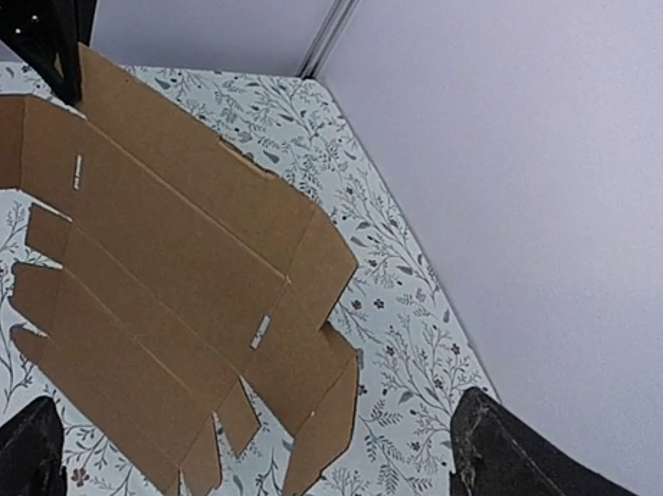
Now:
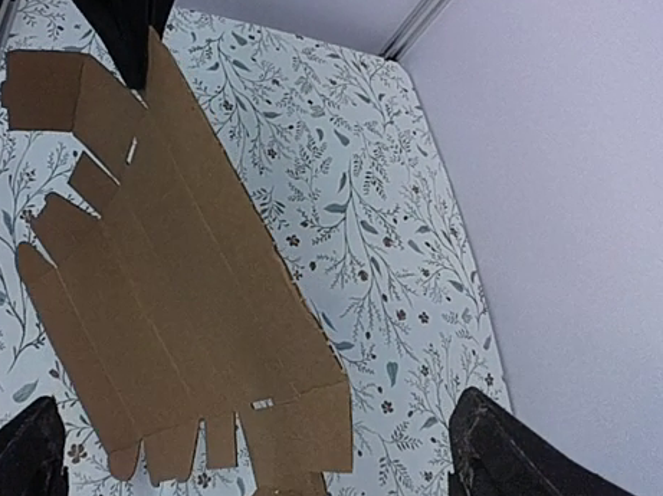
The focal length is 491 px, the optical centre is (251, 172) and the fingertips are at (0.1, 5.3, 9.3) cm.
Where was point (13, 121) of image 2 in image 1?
out of view
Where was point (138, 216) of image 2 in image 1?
[95, 236]
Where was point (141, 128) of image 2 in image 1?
[83, 141]
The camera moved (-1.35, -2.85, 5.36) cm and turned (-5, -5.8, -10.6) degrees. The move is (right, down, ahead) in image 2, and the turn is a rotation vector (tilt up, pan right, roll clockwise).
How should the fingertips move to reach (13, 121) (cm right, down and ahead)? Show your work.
Same point in image 1: out of view, so can't triangulate
Depth ~ 29.4 cm
Right of the camera ~ -15.5 cm
Down from the camera ~ -3.3 cm
Offset = (right, down, depth) - fingertips = (-15.5, -3.3, 29.4) - (0.1, 5.3, 9.3) = (-15.6, -8.6, 20.1) cm
Between the fingers? no
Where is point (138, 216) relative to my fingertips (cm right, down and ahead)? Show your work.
Same point in image 1: (95, 236)
Lens distortion: small
Corrected for the turn = (95, 236) rotated by (5, 5.8, 10.6) degrees = (144, 168)
Parallax in y = 168 - 216 = -48 px
Pixels from centre = 168 - 172 = -4 px
Depth = (focal length * move down - pixels from centre * move ahead) / parallax = (491 * (-2.85) - (-4) * 5.36) / (-48) = (-1399.35 - (-21.44)) / (-48) = -1377.91 / (-48) = 28.7 cm
Right of the camera = (x - centre x) * depth / focal length = (138 - 251) * 28.7 / 491 = -6.6 cm
Down from the camera = (y - centre y) * depth / focal length = (216 - 172) * 28.7 / 491 = 2.6 cm
Offset = (right, down, depth) - fingertips = (-6.6, 2.6, 28.7) - (0.1, 5.3, 9.3) = (-6.7, -2.7, 19.4) cm
Between the fingers? no
